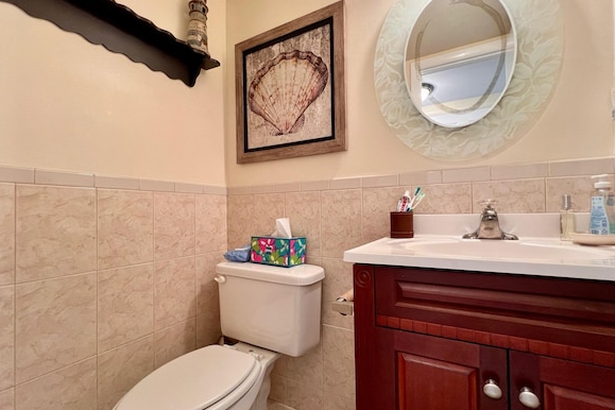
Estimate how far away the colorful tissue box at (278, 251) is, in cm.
118.5
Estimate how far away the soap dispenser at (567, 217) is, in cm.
80.4
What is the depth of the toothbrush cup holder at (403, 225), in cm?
96.7
